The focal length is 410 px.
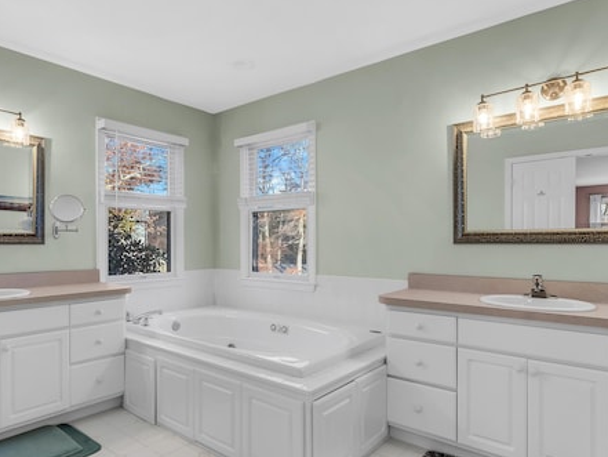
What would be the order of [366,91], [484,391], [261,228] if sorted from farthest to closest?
[261,228], [366,91], [484,391]

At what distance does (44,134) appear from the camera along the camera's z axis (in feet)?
9.31

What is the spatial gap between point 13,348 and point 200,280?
1.85m

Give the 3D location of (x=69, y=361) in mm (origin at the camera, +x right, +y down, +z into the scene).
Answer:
(-1512, 853, 2480)

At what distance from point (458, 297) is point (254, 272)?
1.91 meters

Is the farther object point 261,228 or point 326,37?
point 261,228

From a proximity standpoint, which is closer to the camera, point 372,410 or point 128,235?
point 372,410

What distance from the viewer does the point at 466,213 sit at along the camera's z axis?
9.14ft

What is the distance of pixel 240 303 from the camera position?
3.86m

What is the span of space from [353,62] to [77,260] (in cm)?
256

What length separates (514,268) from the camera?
8.62ft

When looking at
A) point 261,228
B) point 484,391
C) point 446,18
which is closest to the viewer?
point 484,391

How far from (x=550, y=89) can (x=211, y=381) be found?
8.27 ft

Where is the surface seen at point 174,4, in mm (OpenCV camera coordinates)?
(-741, -1258, 2324)

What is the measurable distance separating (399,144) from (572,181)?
1047 mm

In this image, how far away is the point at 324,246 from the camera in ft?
11.1

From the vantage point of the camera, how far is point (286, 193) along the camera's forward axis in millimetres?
3645

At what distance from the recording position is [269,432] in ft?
6.57

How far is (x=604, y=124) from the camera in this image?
8.00 feet

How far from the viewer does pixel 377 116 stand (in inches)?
124

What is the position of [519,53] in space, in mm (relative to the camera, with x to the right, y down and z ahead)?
(1255, -1032, 2659)

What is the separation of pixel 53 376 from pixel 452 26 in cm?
332
